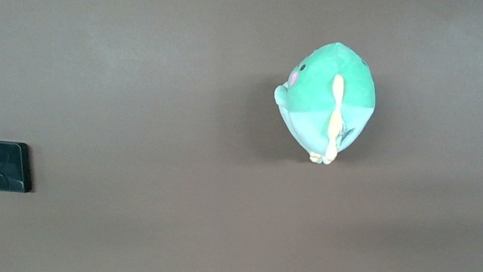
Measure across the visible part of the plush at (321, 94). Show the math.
True size ≈ 10.5 cm
Endpoints: (296, 67), (359, 134)
Apparent size = √((359 - 296)² + (134 - 67)²) = 92 px
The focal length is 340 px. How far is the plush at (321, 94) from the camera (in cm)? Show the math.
Distance from the camera = focal length × true size / apparent size = 340 × 10.5 / 92 = 38.8 cm
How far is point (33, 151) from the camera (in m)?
0.575
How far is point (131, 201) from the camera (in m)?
0.589
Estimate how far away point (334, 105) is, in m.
0.367
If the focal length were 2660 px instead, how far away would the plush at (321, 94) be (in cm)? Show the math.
Distance from the camera = focal length × true size / apparent size = 2660 × 10.5 / 92 = 303.6 cm
